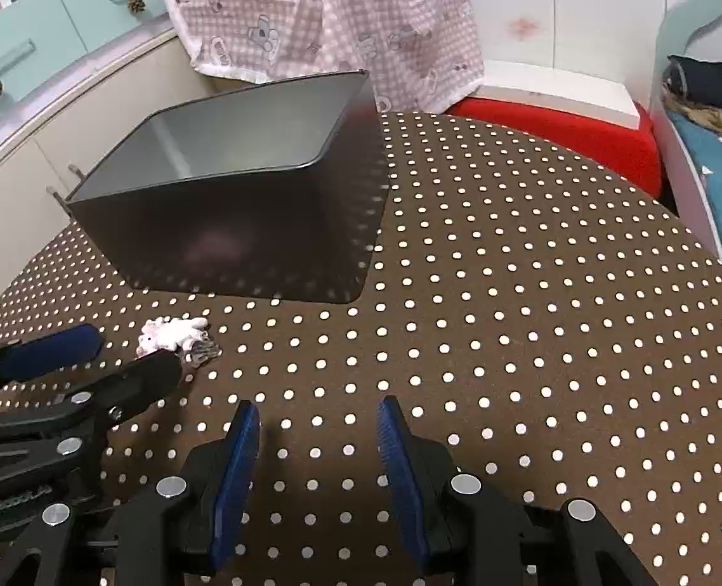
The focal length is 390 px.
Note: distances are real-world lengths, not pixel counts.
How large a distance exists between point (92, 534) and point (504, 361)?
0.138m

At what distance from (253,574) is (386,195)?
0.618 ft

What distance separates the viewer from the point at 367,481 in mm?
118

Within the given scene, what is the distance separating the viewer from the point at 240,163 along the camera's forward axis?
12.6 cm

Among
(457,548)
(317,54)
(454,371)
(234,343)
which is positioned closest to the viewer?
(457,548)

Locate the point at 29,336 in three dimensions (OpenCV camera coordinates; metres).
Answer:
(-0.224, 0.026, 0.195)

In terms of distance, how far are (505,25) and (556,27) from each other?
18.1 centimetres

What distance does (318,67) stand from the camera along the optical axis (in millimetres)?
695

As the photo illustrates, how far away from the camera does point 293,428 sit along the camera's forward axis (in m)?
0.134

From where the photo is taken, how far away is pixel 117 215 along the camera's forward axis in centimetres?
15.1

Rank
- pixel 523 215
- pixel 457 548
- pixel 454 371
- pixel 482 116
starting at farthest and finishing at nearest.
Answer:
pixel 482 116, pixel 523 215, pixel 454 371, pixel 457 548

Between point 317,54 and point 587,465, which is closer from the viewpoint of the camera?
point 587,465

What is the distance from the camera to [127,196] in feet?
0.458

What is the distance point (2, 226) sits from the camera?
0.517 m

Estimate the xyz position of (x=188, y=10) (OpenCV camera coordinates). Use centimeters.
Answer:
(-39.1, -71.0, 71.0)

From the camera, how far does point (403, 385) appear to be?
5.46 inches

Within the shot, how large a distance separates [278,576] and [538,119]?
1208mm

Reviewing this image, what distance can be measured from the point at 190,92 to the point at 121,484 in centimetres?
101.2

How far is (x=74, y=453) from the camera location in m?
0.073

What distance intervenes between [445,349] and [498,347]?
21 millimetres

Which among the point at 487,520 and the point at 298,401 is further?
the point at 298,401

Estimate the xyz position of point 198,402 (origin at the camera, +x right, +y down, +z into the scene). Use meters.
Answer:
(-0.066, 0.045, 0.146)

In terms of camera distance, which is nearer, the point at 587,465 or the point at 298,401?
the point at 587,465
